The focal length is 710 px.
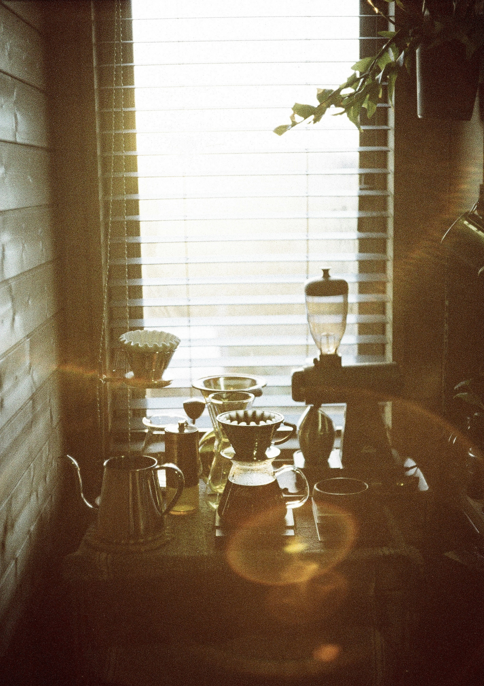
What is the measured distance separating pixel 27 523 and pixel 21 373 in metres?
0.37

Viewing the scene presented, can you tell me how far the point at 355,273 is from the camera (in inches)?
89.3

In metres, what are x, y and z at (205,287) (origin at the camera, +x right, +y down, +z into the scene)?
(-0.12, -0.18, 2.27)

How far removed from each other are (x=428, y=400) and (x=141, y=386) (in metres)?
0.93

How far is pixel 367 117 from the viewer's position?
2.01 metres

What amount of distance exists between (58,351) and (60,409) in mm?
168

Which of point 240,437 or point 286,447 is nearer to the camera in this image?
point 240,437

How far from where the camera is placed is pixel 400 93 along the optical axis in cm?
206

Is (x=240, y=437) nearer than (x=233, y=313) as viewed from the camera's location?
Yes

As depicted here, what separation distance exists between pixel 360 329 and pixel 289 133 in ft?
2.16

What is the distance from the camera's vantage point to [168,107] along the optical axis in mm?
2127

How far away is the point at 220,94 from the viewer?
213 centimetres

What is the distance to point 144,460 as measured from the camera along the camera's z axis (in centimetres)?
164

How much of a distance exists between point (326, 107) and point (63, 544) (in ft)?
4.51

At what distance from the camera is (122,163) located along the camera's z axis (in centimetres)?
215

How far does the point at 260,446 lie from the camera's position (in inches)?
62.8

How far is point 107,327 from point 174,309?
215 millimetres

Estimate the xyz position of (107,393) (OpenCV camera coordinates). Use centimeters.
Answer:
(-42, 16, 219)

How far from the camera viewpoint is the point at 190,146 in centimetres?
214

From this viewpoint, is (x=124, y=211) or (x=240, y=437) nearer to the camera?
(x=240, y=437)

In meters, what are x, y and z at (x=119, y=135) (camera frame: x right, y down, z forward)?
(-0.37, -0.63, 2.14)
